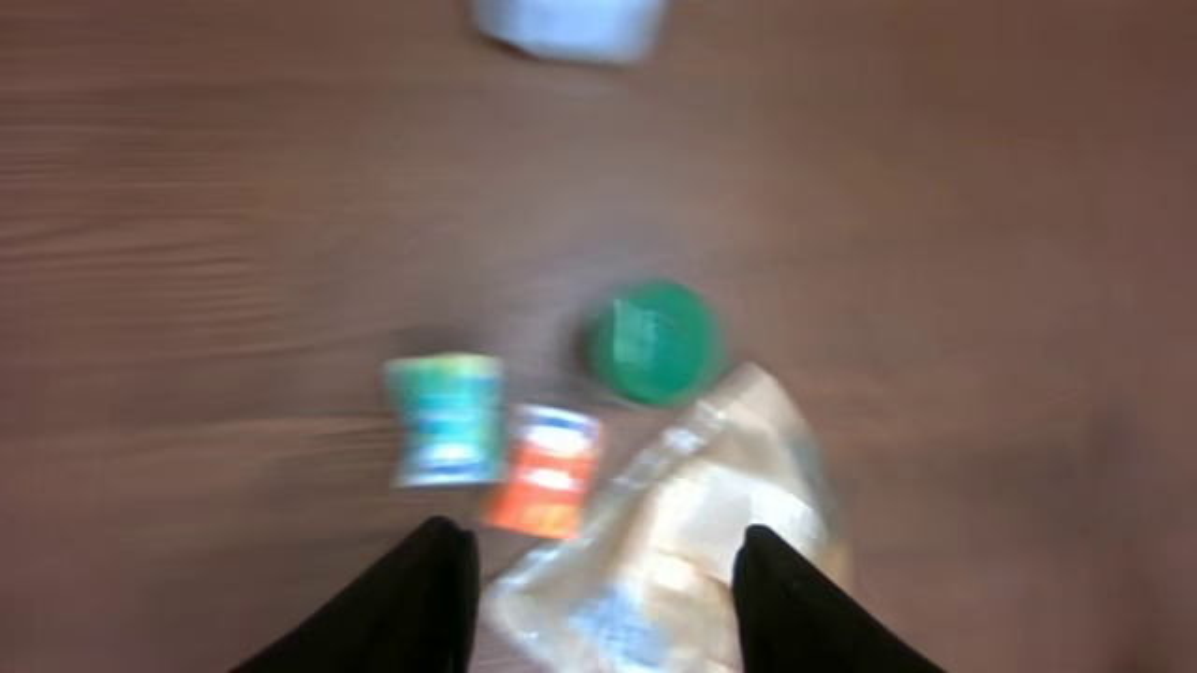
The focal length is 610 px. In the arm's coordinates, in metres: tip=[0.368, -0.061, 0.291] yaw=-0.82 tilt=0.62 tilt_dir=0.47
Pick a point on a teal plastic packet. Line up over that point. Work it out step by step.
Teal plastic packet: pixel (442, 386)
Going straight down, the gripper lands at: (509, 453)
Gap right in the image ≈ -0.040 m
Gap up in the image ≈ 0.040 m
Image right, in the arm's axes = (cos(yaw), sin(yaw)) = (cos(-0.82), sin(-0.82)) = (0.682, -0.731)
Image up, in the arm's axes = (-sin(yaw), cos(yaw)) = (0.731, 0.682)
Move = gap right * image right + gap up * image up = -0.040 * (0.682, -0.731) + 0.040 * (0.731, 0.682) = (0.002, 0.057) m
Target = tip + move = (0.368, -0.061) + (0.002, 0.057) = (0.370, -0.004) m
Length of the move = sqrt(0.002^2 + 0.057^2) = 0.057 m
Lined up before the move (within 0.02 m)? 0.057 >= 0.02, so no
